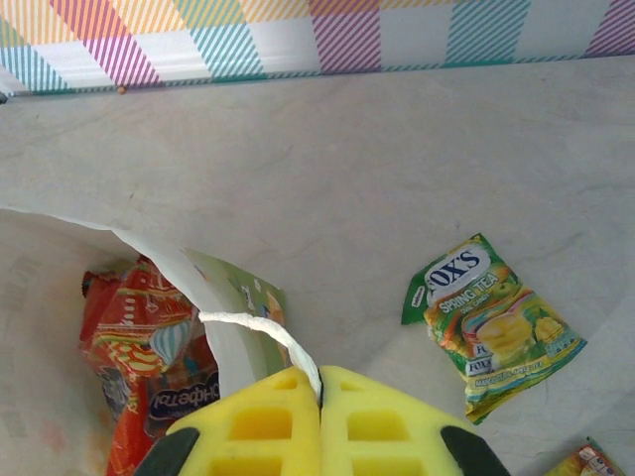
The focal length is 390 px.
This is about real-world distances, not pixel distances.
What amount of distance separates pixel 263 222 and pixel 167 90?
0.982 feet

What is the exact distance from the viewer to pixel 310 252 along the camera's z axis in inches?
18.00

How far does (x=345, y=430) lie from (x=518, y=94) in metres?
0.54

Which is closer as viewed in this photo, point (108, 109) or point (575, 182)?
point (575, 182)

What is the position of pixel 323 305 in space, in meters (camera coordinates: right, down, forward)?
(0.012, 0.073, 0.429)

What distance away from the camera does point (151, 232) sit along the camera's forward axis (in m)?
0.51

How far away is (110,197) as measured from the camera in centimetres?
54.6

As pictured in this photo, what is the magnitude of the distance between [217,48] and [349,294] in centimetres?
40.2

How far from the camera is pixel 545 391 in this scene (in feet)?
1.18

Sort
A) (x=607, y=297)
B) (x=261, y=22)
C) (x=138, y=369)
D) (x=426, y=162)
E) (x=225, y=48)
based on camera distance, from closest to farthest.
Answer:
(x=138, y=369) < (x=607, y=297) < (x=426, y=162) < (x=261, y=22) < (x=225, y=48)

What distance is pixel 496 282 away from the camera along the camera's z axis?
37.2 cm

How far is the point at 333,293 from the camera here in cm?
43.3

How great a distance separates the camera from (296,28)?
517 millimetres

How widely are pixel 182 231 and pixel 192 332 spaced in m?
0.30

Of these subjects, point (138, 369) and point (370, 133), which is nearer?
point (138, 369)

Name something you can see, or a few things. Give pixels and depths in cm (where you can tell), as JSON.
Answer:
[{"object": "white cord handle", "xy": [264, 325]}, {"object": "green-yellow packet", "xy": [492, 327], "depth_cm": 34.4}]

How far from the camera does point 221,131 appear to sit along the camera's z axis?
556 mm

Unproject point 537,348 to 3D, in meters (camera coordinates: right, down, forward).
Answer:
(0.198, 0.096, 0.341)
